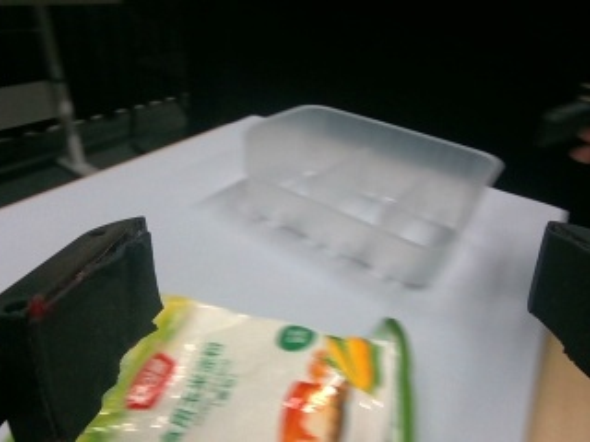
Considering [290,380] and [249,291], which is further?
[249,291]

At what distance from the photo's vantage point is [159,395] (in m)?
0.234

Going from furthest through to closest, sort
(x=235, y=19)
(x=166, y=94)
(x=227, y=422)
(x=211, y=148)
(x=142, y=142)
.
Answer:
(x=166, y=94) → (x=142, y=142) → (x=235, y=19) → (x=211, y=148) → (x=227, y=422)

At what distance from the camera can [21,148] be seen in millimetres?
1924

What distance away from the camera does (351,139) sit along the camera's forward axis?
0.482 metres

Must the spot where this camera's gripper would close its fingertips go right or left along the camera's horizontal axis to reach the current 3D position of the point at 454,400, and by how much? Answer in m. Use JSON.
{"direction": "right", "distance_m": 0.096}

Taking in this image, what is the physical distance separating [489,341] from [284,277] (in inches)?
6.97

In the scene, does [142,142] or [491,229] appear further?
[142,142]

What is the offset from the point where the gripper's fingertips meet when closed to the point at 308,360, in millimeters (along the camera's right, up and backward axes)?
(-4, -76, -127)

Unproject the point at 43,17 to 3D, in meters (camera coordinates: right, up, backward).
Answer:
(-0.896, 0.726, -1.437)

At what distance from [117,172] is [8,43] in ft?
4.730

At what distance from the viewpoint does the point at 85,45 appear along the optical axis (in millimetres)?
1996

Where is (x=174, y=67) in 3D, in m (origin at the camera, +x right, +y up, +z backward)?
(-0.515, 0.658, -1.719)

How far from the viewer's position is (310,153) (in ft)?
1.696

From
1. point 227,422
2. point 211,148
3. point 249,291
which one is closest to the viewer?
point 227,422

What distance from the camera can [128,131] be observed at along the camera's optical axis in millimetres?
2148

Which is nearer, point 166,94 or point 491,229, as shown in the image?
point 491,229

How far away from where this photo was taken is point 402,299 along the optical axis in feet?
1.142

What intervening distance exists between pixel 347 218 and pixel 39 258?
279mm

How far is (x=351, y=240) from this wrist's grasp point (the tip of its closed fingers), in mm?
264

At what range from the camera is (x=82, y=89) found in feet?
6.811

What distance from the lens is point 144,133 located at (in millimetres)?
2136

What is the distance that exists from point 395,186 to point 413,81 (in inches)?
16.04

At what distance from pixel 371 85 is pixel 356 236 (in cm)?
60.2

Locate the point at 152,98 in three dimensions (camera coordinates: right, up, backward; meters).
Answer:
(-0.849, 0.730, -2.396)

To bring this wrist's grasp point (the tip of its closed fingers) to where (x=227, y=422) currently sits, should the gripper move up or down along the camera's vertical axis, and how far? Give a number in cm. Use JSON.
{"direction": "down", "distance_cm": 10.0}

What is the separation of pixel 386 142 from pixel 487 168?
0.374 ft
